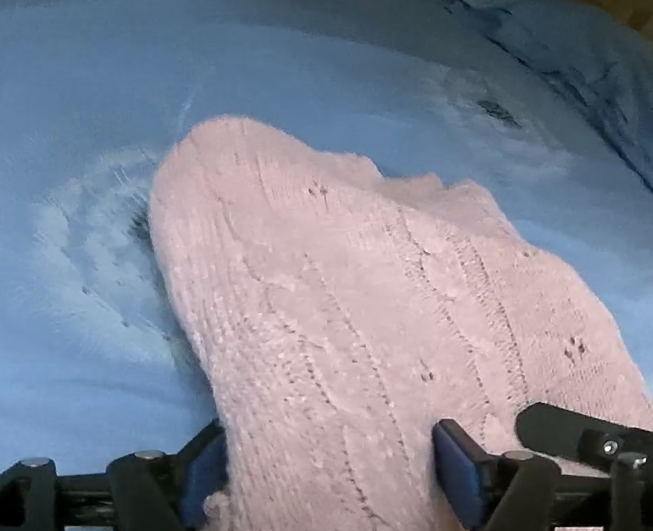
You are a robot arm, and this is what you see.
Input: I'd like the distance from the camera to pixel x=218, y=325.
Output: 6.0 in
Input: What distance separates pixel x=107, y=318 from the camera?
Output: 7.9 in
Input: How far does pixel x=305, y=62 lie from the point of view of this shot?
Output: 16.3 in
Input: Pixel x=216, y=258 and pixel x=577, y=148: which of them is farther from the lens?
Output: pixel x=577, y=148
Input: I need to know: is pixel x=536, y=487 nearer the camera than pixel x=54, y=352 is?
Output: yes
